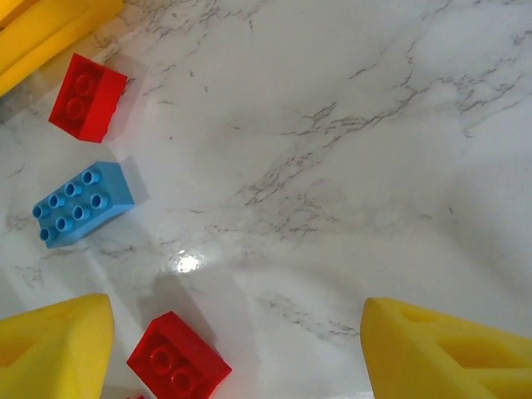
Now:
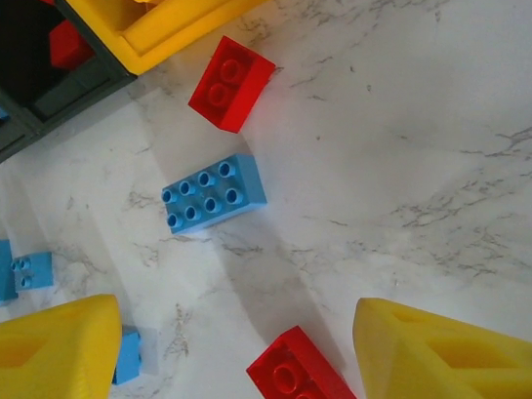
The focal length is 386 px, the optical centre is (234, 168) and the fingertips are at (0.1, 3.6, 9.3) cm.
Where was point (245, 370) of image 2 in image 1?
[126, 362]
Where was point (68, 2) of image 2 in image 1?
out of view
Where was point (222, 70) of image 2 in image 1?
[76, 85]
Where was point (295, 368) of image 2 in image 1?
[168, 349]
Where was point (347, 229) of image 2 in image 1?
[204, 215]
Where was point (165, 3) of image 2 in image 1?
[11, 26]
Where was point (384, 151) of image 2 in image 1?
[224, 142]
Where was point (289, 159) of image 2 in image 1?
[149, 160]
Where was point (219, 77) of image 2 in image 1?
[74, 92]
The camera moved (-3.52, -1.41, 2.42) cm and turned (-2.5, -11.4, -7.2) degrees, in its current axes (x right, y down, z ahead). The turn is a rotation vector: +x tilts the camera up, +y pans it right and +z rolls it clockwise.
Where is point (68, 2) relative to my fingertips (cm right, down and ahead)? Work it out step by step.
In image 1: out of view, so can't triangulate
Depth ≈ 23.7 cm
Right of the camera ≈ -10.3 cm
Down from the camera ≈ -10.3 cm
Offset = (right, down, depth) - fingertips = (-10.3, -10.3, 23.7) - (0.1, 3.6, 9.3) = (-10.4, -13.9, 14.4) cm
Would closing now pinch that exact spot? no
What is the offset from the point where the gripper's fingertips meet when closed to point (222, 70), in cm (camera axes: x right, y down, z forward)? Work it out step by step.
In image 1: (76, 85)
Lens distortion: small
Without the rotation = (76, 85) rotated by (2.5, 11.4, 7.2) degrees = (170, 59)
Parallax in x = 170 - 222 = -52 px
Pixels from centre = 170 - 234 = -64 px
Depth = (focal length * move right - pixels from centre * move ahead) / parallax = (386 * (-3.52) - (-64) * 2.42) / (-52) = (-1358.72 - (-154.88)) / (-52) = -1203.84 / (-52) = 23.2 cm
Right of the camera = (x - centre x) * depth / focal length = (222 - 234) * 23.2 / 386 = -0.7 cm
Down from the camera = (y - centre y) * depth / focal length = (70 - 168) * 23.2 / 386 = -5.9 cm
Offset = (right, down, depth) - fingertips = (-0.7, -5.9, 23.2) - (0.1, 3.6, 9.3) = (-0.8, -9.5, 13.9) cm
Would closing now pinch that exact spot? no
